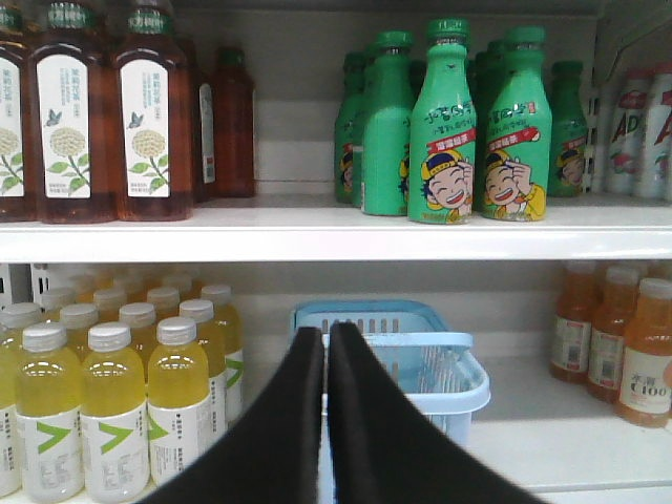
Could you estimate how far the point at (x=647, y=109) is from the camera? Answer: 0.744 meters
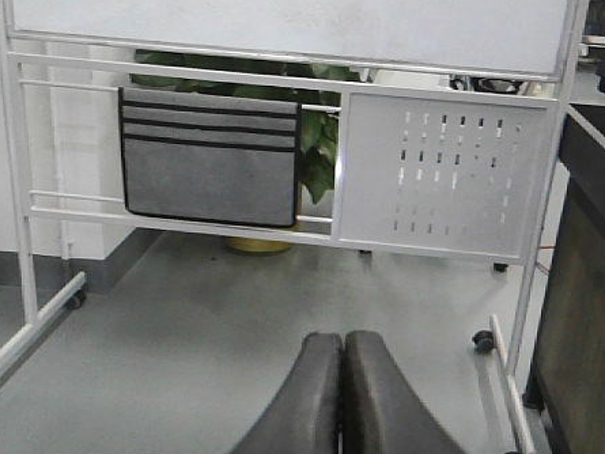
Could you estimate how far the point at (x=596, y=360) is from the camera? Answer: 1.200 meters
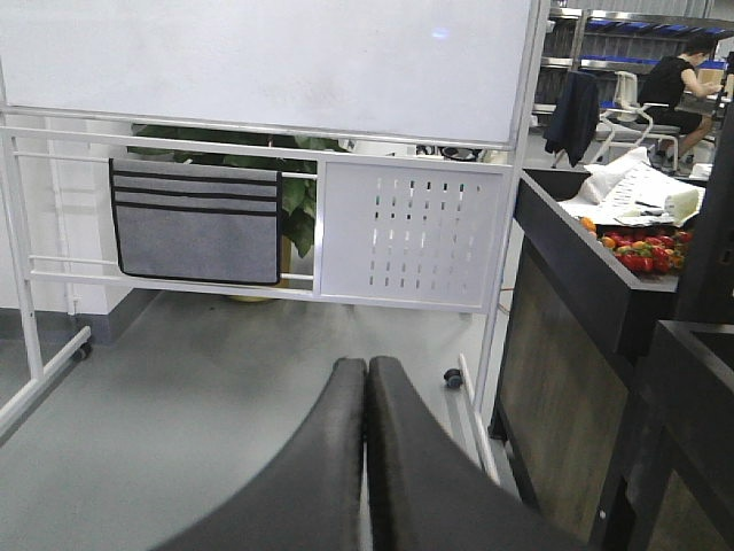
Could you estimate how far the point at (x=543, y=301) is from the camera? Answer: 1.226 meters
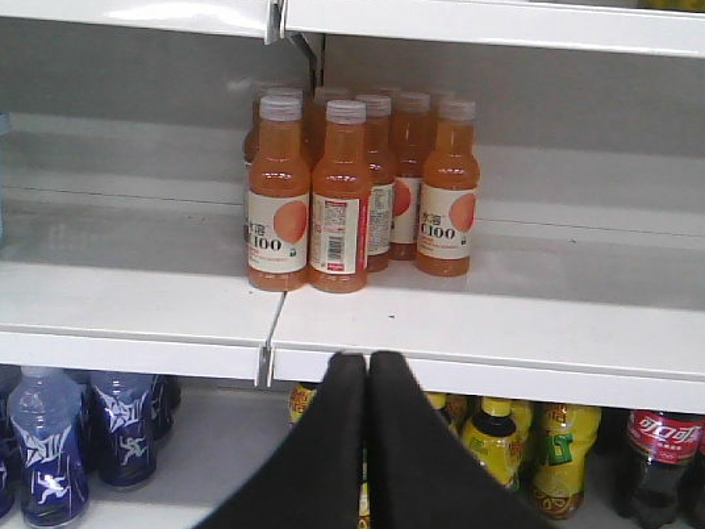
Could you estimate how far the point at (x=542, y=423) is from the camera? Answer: 0.777 meters
